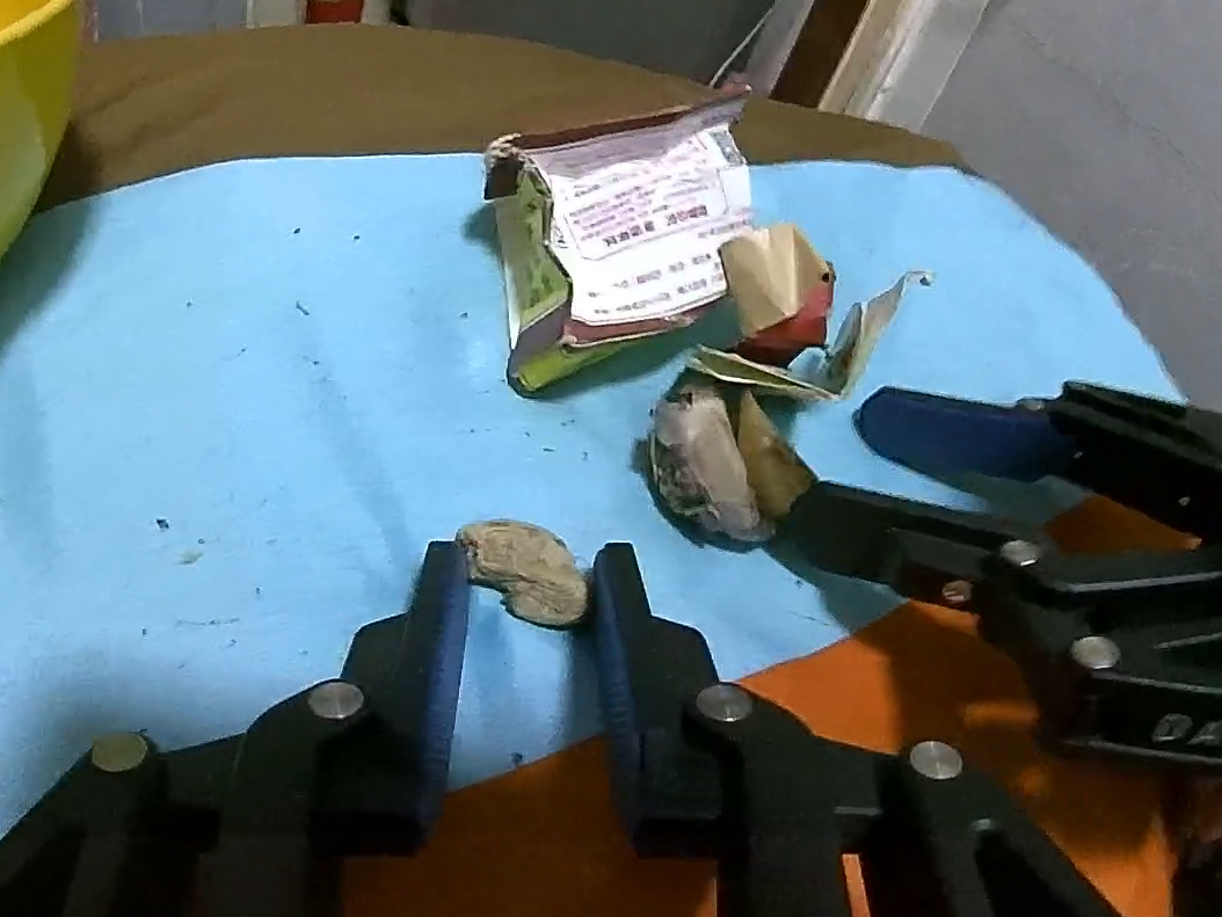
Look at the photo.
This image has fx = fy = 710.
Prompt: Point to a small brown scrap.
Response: x=525, y=572

